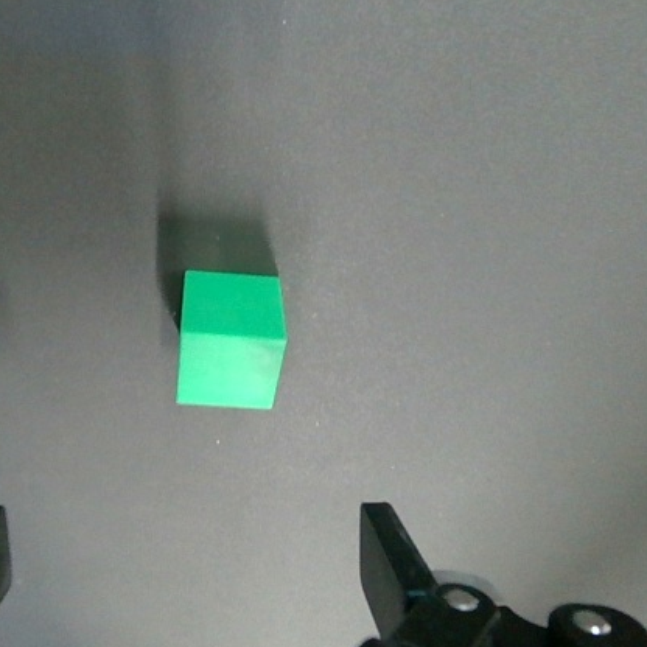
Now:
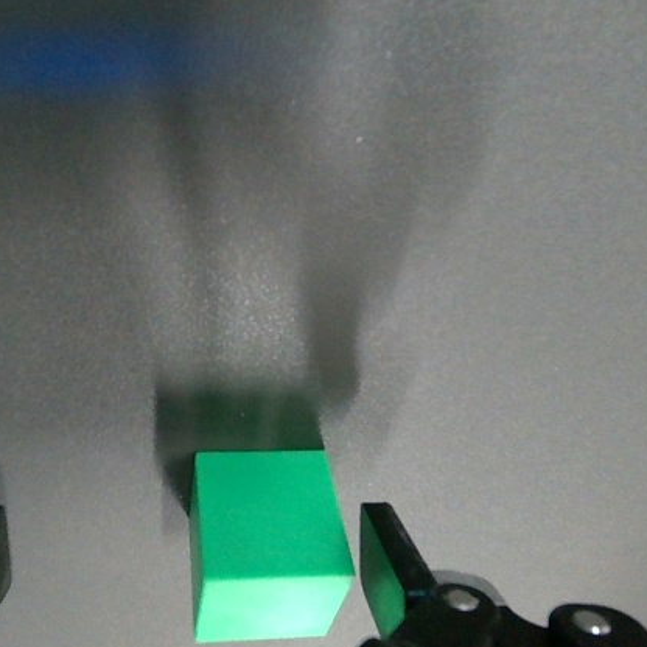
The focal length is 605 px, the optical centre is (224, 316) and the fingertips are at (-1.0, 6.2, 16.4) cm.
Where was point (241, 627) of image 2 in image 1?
[210, 385]
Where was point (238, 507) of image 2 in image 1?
[213, 301]
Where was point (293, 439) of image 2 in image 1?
[255, 263]
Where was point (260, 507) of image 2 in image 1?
[227, 301]
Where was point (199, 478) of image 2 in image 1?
[186, 283]
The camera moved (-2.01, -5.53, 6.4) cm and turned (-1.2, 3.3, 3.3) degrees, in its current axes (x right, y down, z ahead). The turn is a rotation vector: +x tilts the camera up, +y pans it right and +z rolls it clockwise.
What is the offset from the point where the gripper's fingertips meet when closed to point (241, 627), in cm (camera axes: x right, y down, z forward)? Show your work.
Same point in image 1: (210, 385)
Lens distortion: small
With the camera's turn undone = (210, 385) rotated by (1.2, -3.3, -3.3) degrees = (179, 374)
Parallax in y = 374 - 627 = -253 px
Pixels from centre = 374 - 316 = 58 px
Depth = (focal length × move down - pixels from centre × move ahead) / parallax = (605 × (-5.53) - 58 × 6.4) / (-253) = (-3345.65 - 371.2) / (-253) = -3716.85 / (-253) = 14.7 cm
Right of the camera = (x - centre x) × depth / focal length = (241 - 224) × 14.7 / 605 = 0.4 cm
Down from the camera = (y - centre y) × depth / focal length = (627 - 316) × 14.7 / 605 = 7.6 cm
From the fingertips = (right, down, depth) - fingertips = (0.4, 7.6, 14.7) - (-1.0, 6.2, 16.4) = (1.4, 1.4, -1.7) cm
Is that point where the fingertips would close? maybe
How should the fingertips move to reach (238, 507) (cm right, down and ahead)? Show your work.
Same point in image 1: (213, 301)
Lens distortion: small
With the camera's turn undone = (213, 301) rotated by (1.2, -3.3, -3.3) degrees = (177, 290)
Parallax in y = 290 - 507 = -217 px
Pixels from centre = 290 - 316 = -26 px
Depth = (focal length × move down - pixels from centre × move ahead) / parallax = (605 × (-5.53) - (-26) × 6.4) / (-217) = (-3345.65 - (-166.4)) / (-217) = -3179.25 / (-217) = 14.7 cm
Right of the camera = (x - centre x) × depth / focal length = (238 - 224) × 14.7 / 605 = 0.3 cm
Down from the camera = (y - centre y) × depth / focal length = (507 - 316) × 14.7 / 605 = 4.6 cm
From the fingertips = (right, down, depth) - fingertips = (0.3, 4.6, 14.7) - (-1.0, 6.2, 16.4) = (1.3, -1.6, -1.7) cm
Is that point where the fingertips would close? maybe
